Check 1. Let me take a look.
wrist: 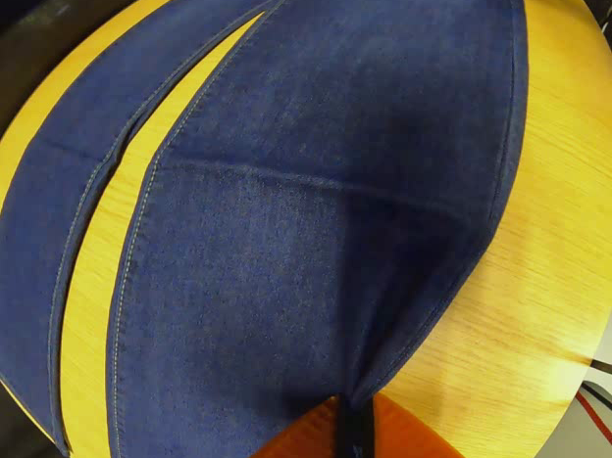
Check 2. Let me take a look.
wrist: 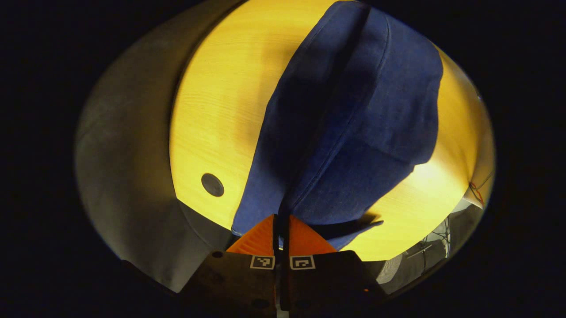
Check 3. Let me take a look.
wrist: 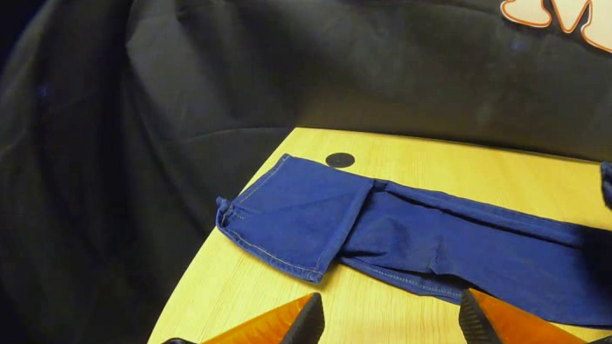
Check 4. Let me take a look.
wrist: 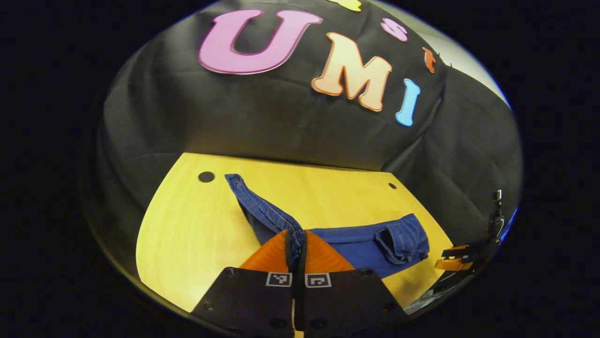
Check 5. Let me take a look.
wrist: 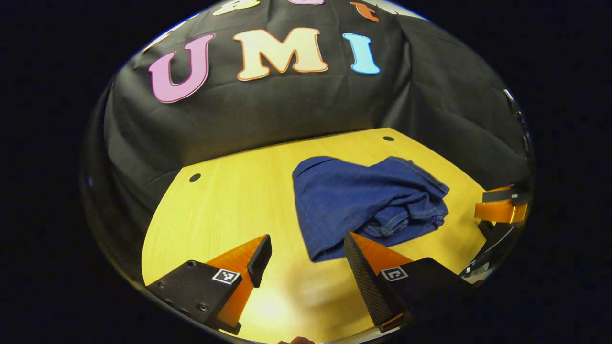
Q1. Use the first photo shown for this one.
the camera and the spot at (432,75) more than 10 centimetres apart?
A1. Yes

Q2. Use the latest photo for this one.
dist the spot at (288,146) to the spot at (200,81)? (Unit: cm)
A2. About 45.7 centimetres, straight-line.

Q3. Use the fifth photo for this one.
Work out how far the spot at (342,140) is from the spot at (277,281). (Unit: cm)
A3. ~59.7 centimetres

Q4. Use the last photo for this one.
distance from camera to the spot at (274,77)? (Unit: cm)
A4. I'd say 42.8 centimetres.

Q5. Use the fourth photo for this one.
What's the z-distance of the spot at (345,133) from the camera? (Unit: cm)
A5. Approximately 51.9 centimetres.

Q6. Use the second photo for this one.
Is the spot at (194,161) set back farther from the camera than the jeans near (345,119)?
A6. Yes

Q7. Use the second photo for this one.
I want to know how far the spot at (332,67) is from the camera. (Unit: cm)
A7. It's 10.5 centimetres away.

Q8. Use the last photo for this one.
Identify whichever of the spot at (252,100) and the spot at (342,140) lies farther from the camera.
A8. Probably the spot at (342,140).

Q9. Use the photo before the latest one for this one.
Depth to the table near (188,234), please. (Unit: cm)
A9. The table near (188,234) sits about 22.1 centimetres away.

